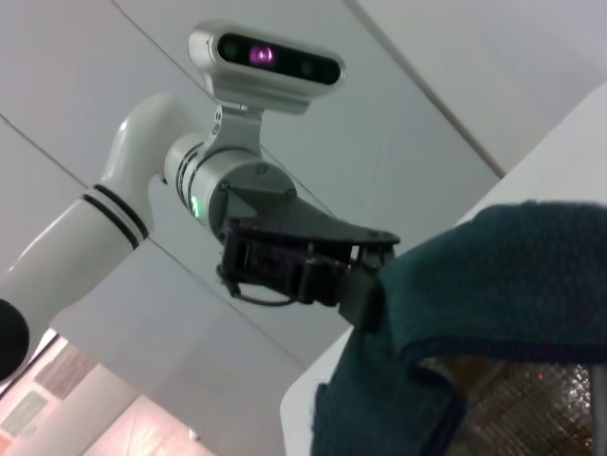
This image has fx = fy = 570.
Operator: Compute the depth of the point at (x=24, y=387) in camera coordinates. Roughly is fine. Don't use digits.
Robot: fourteen feet
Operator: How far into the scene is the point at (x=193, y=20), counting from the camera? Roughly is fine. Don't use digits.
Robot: four feet
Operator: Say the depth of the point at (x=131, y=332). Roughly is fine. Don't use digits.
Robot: five feet
